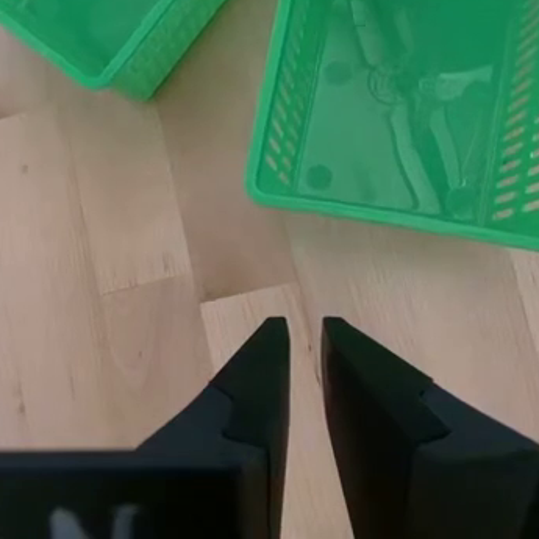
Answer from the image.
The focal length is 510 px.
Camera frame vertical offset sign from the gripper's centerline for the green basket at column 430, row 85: up
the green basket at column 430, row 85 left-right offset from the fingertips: right: 6.6 cm
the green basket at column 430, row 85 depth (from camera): 23.2 cm
